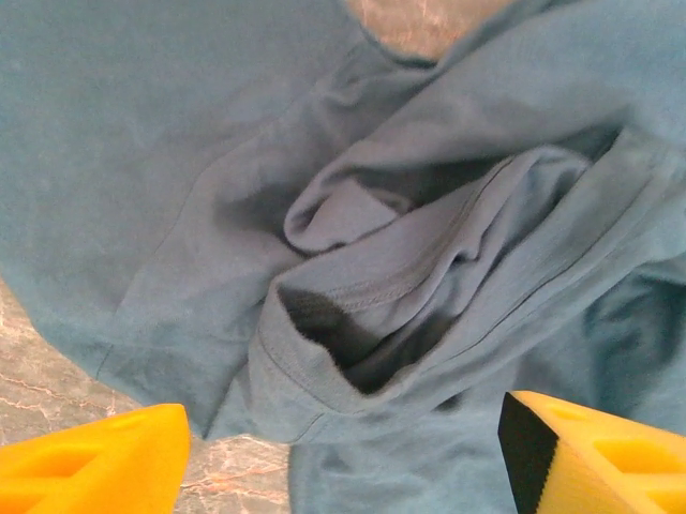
<question>Find the distance between point [199, 184] and the camera.</question>
<answer>175 mm</answer>
<question>Find the distance between point [587, 315] and the camera.</question>
<answer>193 mm</answer>
<question>Find the distance between point [451, 105] and the camera.</question>
<answer>178 mm</answer>
<question>Find the distance between point [55, 396] and the camera.</question>
<answer>196 mm</answer>
